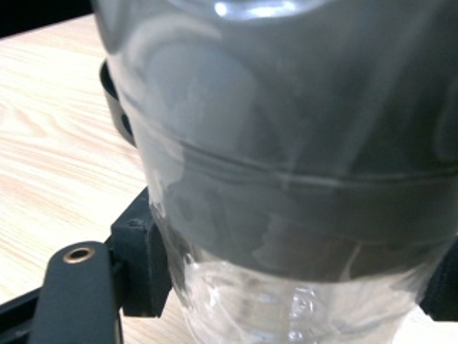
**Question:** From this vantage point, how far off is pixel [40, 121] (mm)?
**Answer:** 305 mm, roughly.

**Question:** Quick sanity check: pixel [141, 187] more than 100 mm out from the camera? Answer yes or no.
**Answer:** Yes

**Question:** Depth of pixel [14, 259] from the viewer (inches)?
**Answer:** Somewhere near 7.3 in.

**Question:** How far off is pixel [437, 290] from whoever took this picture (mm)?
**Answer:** I'd estimate 71 mm.

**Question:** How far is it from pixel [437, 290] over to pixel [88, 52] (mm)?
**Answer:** Close to 492 mm.

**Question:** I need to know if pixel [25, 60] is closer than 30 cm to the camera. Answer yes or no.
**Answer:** No

